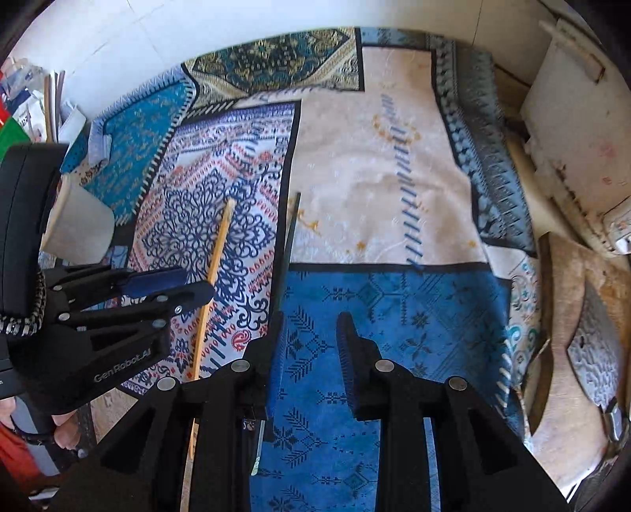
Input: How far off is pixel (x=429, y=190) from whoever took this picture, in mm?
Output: 183 millimetres.
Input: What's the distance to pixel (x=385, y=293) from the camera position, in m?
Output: 0.166 metres.
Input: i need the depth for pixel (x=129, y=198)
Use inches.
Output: 9.2 inches.
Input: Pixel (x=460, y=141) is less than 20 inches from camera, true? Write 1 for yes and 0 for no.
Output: 1
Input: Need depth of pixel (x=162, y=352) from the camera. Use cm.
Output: 9.1 centimetres.
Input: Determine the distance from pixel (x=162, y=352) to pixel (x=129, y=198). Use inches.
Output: 9.5 inches.
